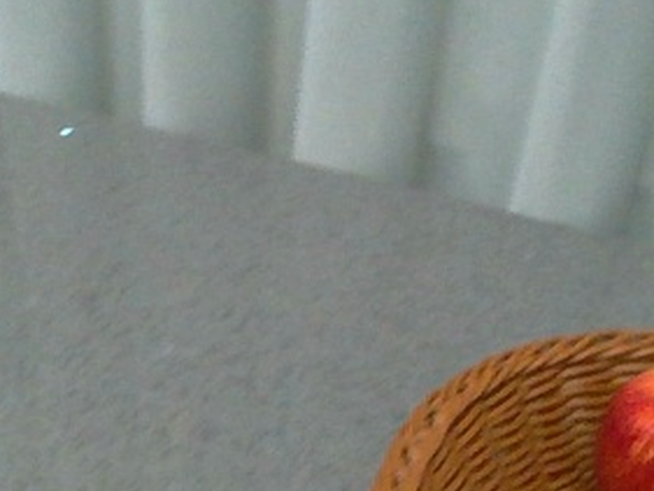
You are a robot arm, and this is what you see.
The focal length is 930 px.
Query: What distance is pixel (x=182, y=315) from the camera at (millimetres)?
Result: 519 mm
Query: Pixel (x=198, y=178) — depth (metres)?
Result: 0.679 m
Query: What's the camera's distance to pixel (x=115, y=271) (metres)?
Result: 0.555 m
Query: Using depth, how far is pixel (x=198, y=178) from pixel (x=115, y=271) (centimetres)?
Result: 14.4 cm
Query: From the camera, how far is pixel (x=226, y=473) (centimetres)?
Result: 40.9 cm
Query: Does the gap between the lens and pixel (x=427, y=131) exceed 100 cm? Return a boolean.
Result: false
